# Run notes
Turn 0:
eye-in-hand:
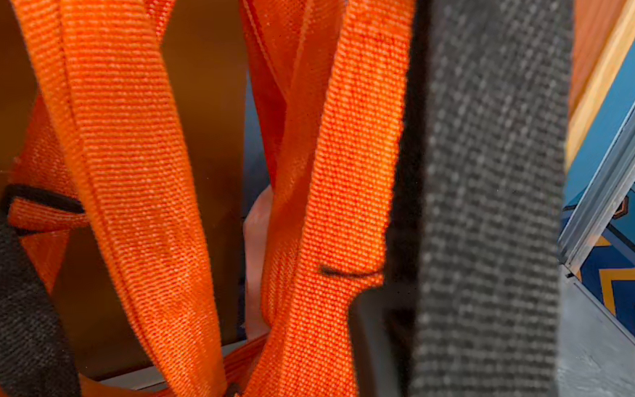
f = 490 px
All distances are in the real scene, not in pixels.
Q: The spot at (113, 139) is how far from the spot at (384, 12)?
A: 7.6 cm
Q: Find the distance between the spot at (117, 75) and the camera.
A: 13.6 cm
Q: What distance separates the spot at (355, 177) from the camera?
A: 13.5 cm
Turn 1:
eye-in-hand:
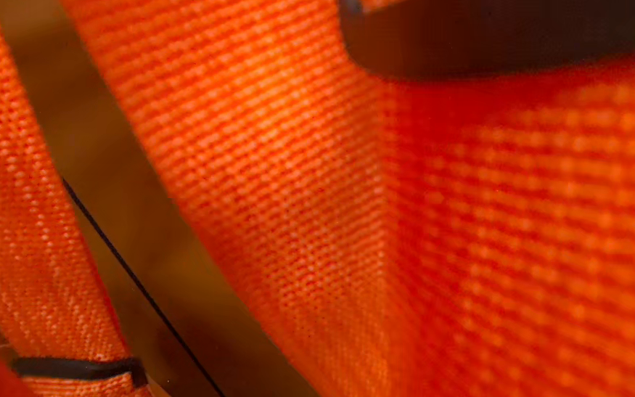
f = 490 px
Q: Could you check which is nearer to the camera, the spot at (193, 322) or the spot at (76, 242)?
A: the spot at (76, 242)
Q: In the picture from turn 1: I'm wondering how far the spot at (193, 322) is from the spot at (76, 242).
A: 22.7 cm
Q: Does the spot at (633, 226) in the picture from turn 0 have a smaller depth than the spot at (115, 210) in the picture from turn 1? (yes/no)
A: no
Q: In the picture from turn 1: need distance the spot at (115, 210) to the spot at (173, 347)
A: 9.9 cm
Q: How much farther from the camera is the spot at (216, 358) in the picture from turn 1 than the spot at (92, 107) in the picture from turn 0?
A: 21.9 cm
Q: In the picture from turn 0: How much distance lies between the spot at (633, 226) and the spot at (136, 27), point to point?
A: 80.0 cm
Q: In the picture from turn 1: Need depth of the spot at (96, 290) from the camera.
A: 13.3 cm
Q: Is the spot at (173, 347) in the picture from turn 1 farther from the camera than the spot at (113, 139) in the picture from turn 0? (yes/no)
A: yes
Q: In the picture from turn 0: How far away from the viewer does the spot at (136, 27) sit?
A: 13.3 cm
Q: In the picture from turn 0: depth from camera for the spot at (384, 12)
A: 13.1 cm
